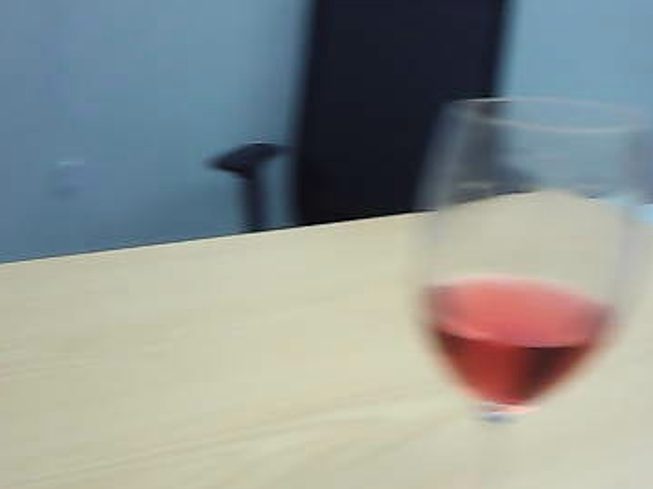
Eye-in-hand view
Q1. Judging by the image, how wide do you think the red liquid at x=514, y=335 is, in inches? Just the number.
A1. 2

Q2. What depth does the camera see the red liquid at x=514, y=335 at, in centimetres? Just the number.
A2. 27

